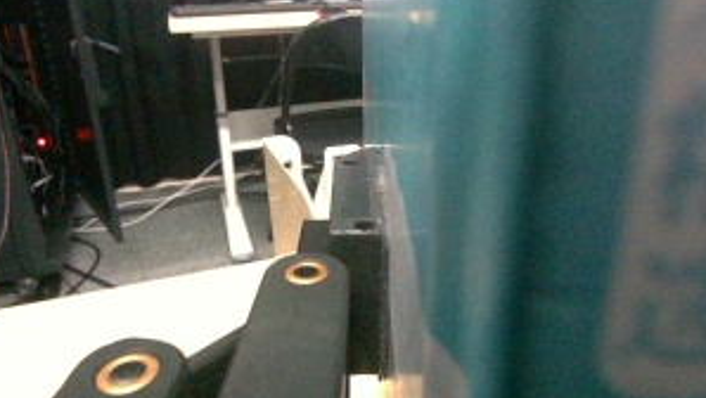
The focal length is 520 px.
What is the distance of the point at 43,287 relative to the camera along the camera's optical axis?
4.831 feet

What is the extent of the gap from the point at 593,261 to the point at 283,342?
0.040 m

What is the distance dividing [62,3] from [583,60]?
159.1cm

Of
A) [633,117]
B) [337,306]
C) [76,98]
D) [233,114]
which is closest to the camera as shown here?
[633,117]

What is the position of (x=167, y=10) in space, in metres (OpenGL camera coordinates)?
(-0.640, 0.650, -1.744)

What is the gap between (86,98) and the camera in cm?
135.8

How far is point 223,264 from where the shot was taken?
1.647m

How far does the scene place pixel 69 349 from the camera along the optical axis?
40.6cm

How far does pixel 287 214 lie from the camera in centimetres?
30.5

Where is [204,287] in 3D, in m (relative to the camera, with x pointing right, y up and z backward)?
(-0.136, -0.081, -0.478)

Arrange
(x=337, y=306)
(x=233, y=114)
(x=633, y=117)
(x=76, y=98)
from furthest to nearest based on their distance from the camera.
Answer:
(x=233, y=114), (x=76, y=98), (x=337, y=306), (x=633, y=117)

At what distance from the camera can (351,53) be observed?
4.069 ft

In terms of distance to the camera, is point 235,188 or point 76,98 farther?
point 235,188

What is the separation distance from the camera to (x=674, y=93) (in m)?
0.039

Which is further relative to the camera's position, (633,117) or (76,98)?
(76,98)

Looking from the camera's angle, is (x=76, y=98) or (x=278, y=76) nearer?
(x=76, y=98)

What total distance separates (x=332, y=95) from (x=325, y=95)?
0.027 meters

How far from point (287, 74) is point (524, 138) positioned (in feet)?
4.027

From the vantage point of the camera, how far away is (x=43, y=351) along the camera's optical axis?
1.320 ft

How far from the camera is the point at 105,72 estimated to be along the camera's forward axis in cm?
179.8

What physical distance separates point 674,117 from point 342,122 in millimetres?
1511

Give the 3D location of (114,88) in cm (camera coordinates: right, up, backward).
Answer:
(-85.5, 39.7, -183.1)

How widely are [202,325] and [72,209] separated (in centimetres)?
152.8
